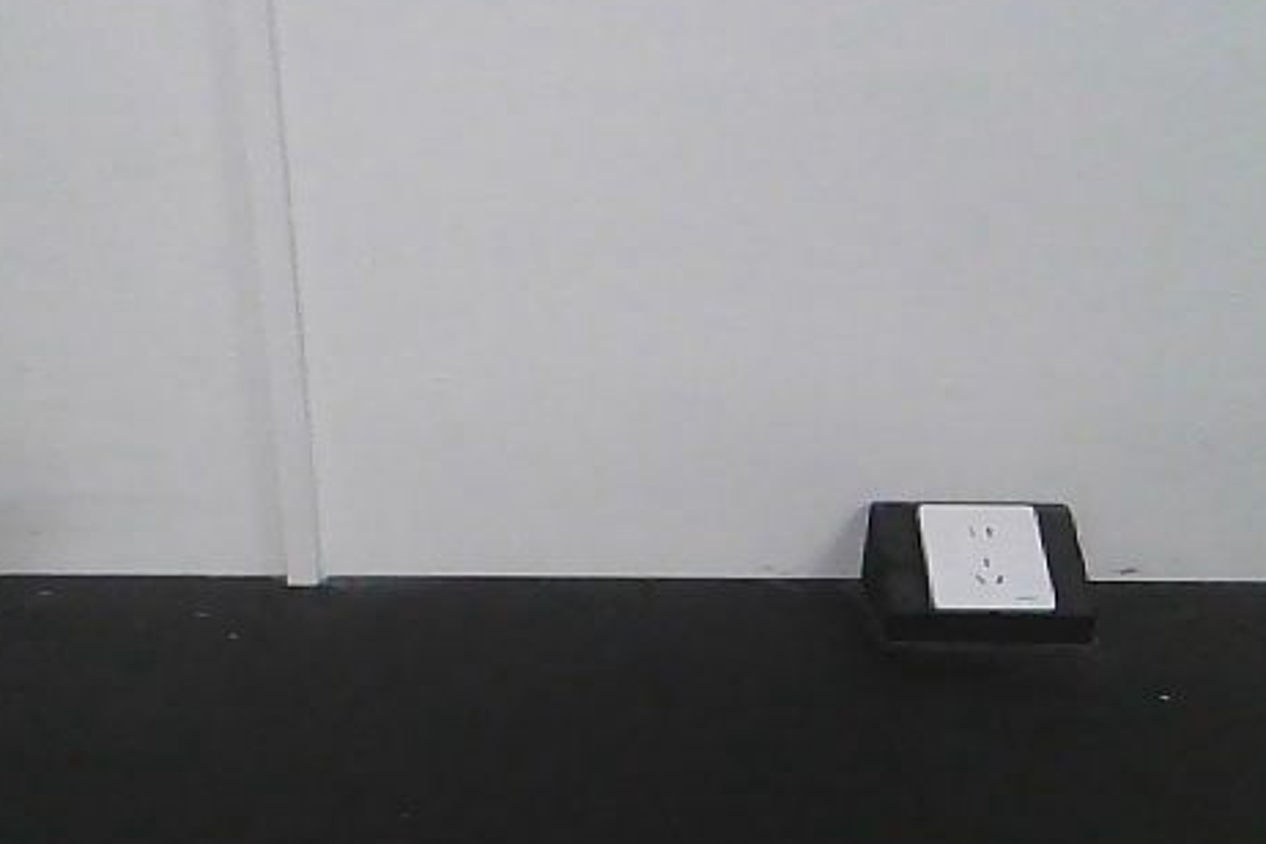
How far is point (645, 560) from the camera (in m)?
1.05
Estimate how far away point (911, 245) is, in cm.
93.9
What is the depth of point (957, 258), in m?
0.94
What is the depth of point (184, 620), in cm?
99.5
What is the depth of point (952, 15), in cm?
88.1
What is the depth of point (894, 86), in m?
0.90
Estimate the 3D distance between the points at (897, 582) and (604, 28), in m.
0.43
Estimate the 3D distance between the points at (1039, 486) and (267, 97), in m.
0.63
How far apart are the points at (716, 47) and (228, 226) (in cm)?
35.4
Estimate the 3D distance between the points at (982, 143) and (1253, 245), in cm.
20.8
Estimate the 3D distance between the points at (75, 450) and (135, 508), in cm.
6.2
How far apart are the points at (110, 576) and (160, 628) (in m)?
0.09
